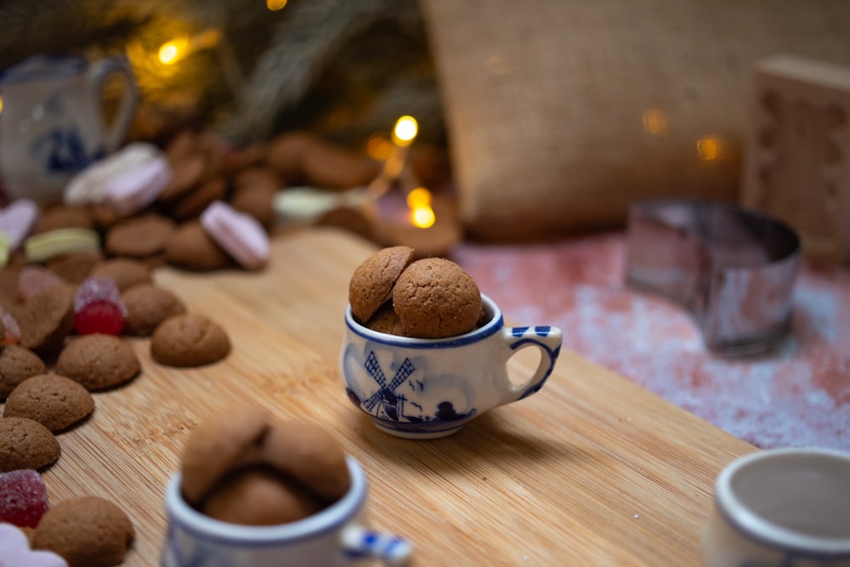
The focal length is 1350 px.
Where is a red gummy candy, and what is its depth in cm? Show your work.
Pixel: (99, 308)
Opposite edges: (94, 277), (103, 333)
Size in pixels = √((103 - 94)² + (333 - 277)²) = 57 px
True size ≈ 1.5 cm
Depth = focal length × true size / size in pixels = 1350 × 1.5 / 57 = 35.5 cm
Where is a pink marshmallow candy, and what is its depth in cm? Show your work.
Pixel: (236, 234)
Opposite edges: (206, 207), (267, 261)
Size in pixels = √((267 - 206)² + (261 - 207)²) = 81 px
True size ≈ 2.5 cm
Depth = focal length × true size / size in pixels = 1350 × 2.5 / 81 = 41.7 cm
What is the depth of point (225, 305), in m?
0.393
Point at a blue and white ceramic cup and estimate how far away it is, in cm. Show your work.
Pixel: (439, 373)
Opposite edges: (344, 385), (557, 358)
Size in pixels = √((557 - 344)² + (385 - 358)²) = 215 px
True size ≈ 4.9 cm
Depth = focal length × true size / size in pixels = 1350 × 4.9 / 215 = 30.8 cm
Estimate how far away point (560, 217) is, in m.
0.474
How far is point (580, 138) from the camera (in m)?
0.464
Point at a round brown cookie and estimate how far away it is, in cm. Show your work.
Pixel: (259, 498)
Opposite edges: (207, 498), (320, 504)
Size in pixels = √((320 - 207)² + (504 - 498)²) = 113 px
True size ≈ 2.2 cm
Depth = focal length × true size / size in pixels = 1350 × 2.2 / 113 = 26.3 cm
